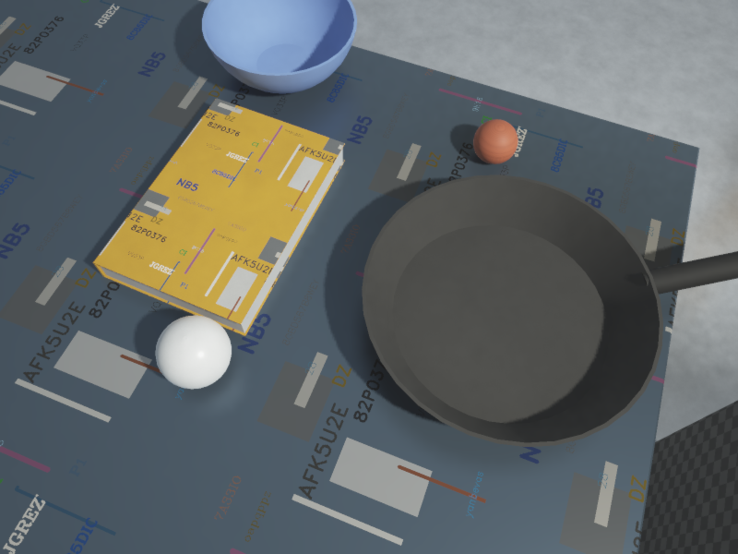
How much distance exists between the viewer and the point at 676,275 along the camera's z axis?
0.487 meters

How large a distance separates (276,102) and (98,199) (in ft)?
0.667

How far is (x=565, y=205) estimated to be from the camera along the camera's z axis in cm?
53.1

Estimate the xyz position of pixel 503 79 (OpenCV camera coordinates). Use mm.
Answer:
(414, -608, 1842)

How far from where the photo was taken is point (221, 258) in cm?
50.9

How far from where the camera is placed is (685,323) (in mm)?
1467

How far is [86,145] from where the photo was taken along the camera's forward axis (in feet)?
1.948

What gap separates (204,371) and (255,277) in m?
0.094

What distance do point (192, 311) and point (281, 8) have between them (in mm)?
362

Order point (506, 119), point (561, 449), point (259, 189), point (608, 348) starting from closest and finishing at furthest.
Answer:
point (561, 449) → point (608, 348) → point (259, 189) → point (506, 119)

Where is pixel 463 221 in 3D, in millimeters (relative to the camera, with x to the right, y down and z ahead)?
(87, -52, 552)

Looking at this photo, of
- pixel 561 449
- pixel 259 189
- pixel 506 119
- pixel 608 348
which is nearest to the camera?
pixel 561 449

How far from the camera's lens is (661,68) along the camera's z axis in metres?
1.886

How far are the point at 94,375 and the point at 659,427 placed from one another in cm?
125.3

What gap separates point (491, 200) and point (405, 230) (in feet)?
0.287

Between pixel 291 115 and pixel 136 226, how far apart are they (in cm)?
20.0

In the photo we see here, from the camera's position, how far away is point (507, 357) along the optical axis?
49.6cm

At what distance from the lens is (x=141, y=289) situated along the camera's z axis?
51.8 centimetres

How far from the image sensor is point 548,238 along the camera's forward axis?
0.550 m

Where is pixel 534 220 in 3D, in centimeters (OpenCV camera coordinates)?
(15.2, -5.2, 54.8)

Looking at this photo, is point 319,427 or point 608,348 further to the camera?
point 608,348

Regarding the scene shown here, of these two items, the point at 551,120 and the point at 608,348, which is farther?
the point at 551,120

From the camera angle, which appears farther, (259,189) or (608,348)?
(259,189)
